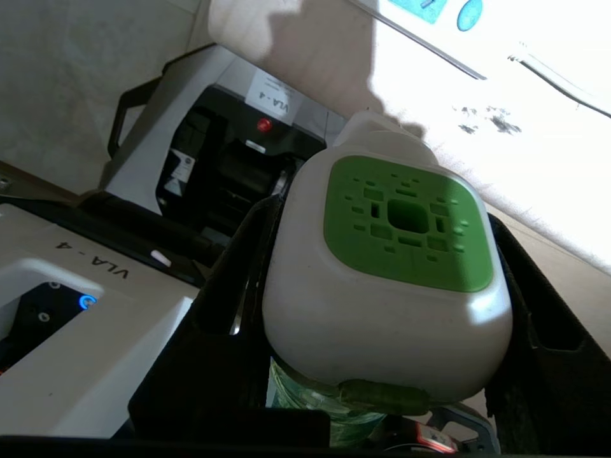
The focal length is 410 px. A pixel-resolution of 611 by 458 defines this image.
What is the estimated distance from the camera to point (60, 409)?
230 mm

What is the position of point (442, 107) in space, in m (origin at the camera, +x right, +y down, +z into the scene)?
(0.098, -0.088, 0.288)

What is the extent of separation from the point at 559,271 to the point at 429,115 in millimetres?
966

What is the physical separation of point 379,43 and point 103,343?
27.6 centimetres

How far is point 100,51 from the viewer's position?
1.119 metres

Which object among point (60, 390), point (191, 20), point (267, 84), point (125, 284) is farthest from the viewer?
point (191, 20)

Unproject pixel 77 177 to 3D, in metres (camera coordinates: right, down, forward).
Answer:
(-0.680, -0.156, 1.289)

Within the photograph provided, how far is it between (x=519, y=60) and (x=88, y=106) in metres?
1.209

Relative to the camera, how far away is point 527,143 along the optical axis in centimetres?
28.5

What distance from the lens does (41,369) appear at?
248mm

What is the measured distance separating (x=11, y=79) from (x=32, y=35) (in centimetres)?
15.3

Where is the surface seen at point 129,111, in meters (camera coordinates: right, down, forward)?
(-0.379, -0.255, 0.923)

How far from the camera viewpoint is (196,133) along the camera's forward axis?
921mm

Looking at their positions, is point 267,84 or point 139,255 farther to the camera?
point 267,84

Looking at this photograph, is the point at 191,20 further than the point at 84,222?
Yes

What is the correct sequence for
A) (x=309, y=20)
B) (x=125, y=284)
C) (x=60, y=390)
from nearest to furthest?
1. (x=60, y=390)
2. (x=309, y=20)
3. (x=125, y=284)

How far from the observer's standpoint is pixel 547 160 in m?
0.285

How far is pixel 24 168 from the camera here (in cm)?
131.9

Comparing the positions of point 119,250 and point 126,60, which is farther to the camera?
point 126,60

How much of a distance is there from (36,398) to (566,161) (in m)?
0.366

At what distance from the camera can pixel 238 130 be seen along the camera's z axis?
870mm

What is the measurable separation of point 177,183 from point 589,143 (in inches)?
33.97

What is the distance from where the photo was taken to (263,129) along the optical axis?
32.82 inches
